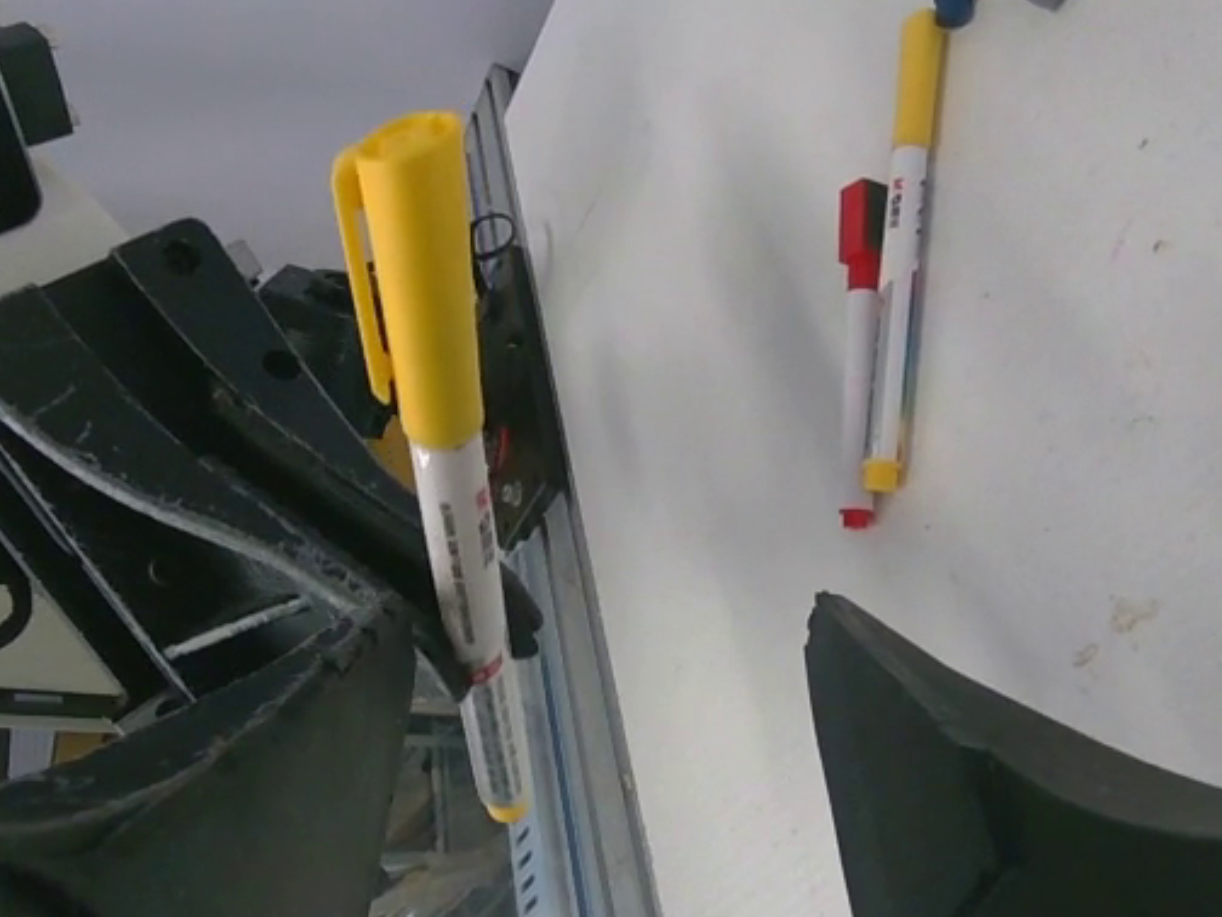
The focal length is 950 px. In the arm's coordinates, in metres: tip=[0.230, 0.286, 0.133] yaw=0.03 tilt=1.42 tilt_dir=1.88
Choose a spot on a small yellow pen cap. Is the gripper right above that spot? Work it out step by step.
Small yellow pen cap: pixel (398, 178)
Spot straight below the gripper: (1094, 679)
Offset right in the picture ≈ 0.043 m, ignoring height (the point only appears left of the landing spot because of the viewpoint)
Offset up in the picture ≈ 0.033 m
Picture right, in the arm's axes = (cos(yaw), sin(yaw)) = (cos(0.03), sin(0.03)) = (1.000, 0.030)
Picture up, in the arm's axes = (-sin(yaw), cos(yaw)) = (-0.030, 1.000)
Move = offset right × picture right + offset up × picture up = 0.043 × (1.000, 0.030) + 0.033 × (-0.030, 1.000) = (0.042, 0.034) m
Goal = tip + move = (0.230, 0.286) + (0.042, 0.034) = (0.272, 0.320) m
Length of the move = √(0.042² + 0.034²) = 0.054 m
Lined up (within 0.02 m)? 0.054 ≥ 0.02, so no
